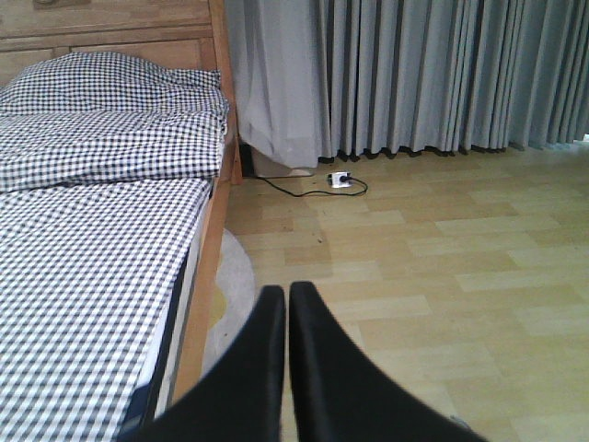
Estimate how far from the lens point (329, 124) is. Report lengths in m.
2.49 m
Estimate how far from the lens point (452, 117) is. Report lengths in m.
2.50 m
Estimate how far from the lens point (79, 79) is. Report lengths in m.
1.88 m
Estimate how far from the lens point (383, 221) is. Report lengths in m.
2.01 m
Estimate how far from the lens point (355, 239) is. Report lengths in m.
1.89 m
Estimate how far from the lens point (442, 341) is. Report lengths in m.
1.38 m
